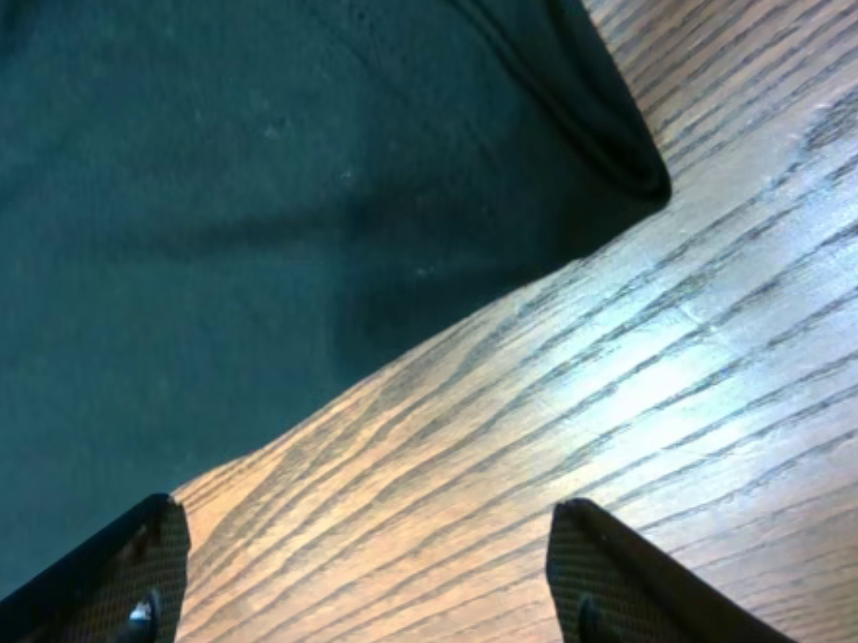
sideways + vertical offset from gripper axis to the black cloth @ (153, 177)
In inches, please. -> 1.9 inches left; 1.5 inches up
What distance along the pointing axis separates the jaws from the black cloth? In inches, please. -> 2.7 inches
